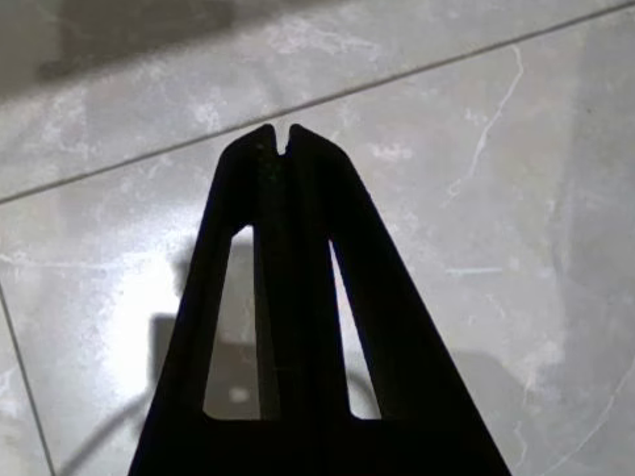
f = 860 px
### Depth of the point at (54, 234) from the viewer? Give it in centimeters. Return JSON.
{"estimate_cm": 64.8}

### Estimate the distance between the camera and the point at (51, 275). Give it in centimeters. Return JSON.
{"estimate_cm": 64.4}

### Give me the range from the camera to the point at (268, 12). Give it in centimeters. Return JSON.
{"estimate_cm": 69.2}

